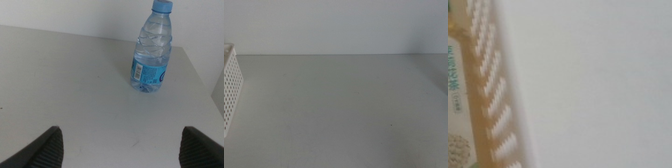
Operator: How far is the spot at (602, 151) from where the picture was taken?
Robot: 39.1cm
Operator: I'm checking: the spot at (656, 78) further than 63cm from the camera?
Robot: No
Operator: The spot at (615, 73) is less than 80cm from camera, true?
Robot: Yes
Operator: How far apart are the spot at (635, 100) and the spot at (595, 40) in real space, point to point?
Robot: 5.6cm
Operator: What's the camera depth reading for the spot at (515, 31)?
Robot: 40.8cm
